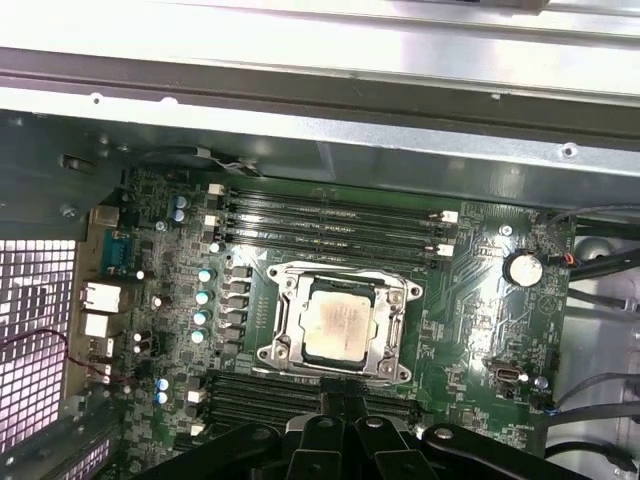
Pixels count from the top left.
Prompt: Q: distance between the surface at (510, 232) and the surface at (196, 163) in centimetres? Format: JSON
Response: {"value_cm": 20.9}

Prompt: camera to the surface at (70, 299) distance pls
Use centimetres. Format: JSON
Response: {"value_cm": 24.2}

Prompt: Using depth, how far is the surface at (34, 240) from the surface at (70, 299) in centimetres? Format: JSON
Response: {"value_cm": 4.8}

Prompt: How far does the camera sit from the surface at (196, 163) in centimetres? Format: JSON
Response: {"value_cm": 25.7}

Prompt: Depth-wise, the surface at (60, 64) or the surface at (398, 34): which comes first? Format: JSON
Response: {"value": "surface at (60, 64)"}

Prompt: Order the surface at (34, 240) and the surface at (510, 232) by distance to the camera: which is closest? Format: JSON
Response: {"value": "surface at (34, 240)"}

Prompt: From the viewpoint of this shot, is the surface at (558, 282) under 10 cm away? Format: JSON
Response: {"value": false}

